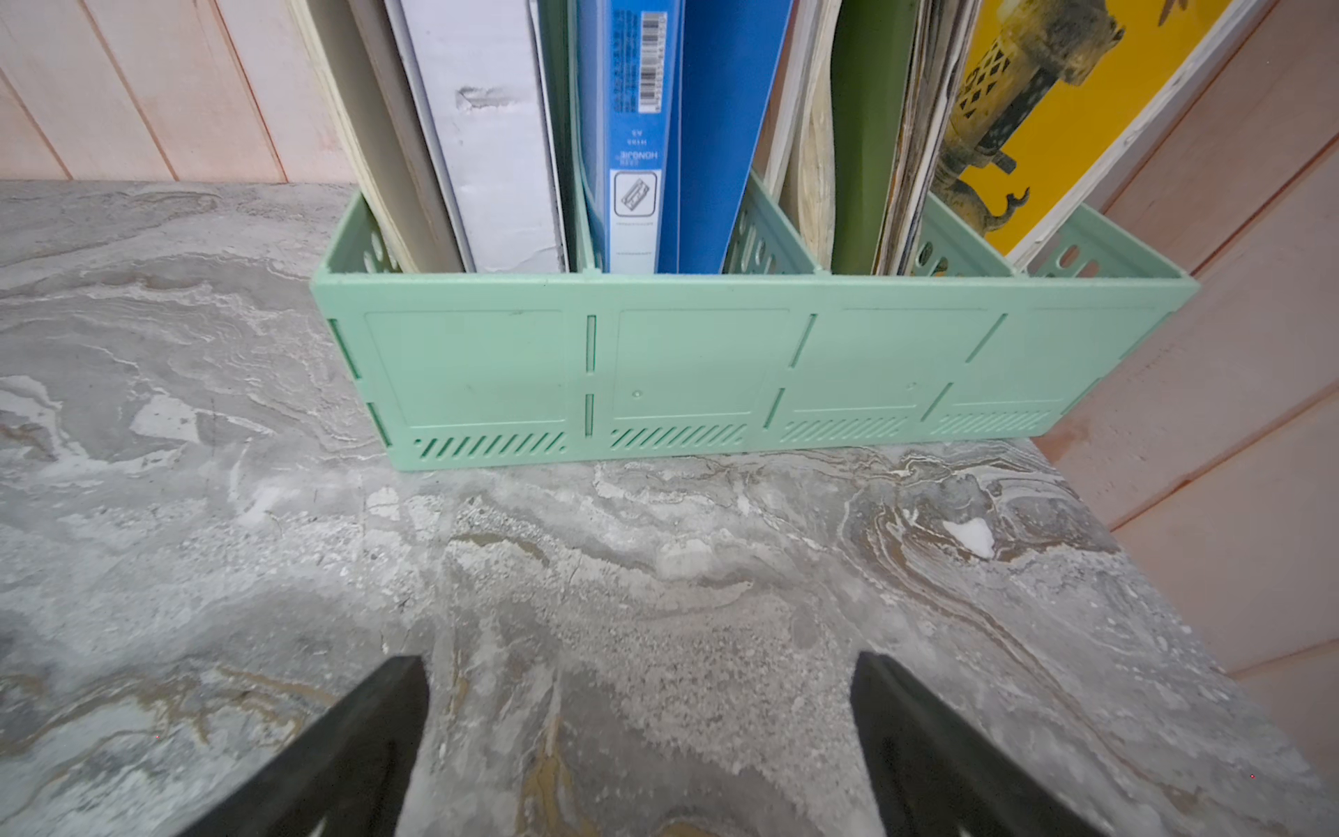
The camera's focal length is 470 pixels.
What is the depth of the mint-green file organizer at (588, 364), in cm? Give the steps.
True size ≈ 32.3 cm
Edge pixels: (334, 334), (1178, 306)
Apparent size = √((1178 − 334)² + (334 − 306)²) = 844 px
Depth = focal length × true size ÷ apparent size = 470 × 32.3 ÷ 844 = 18.0 cm
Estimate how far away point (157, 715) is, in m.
0.14
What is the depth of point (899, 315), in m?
0.17
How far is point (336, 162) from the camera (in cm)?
38.4
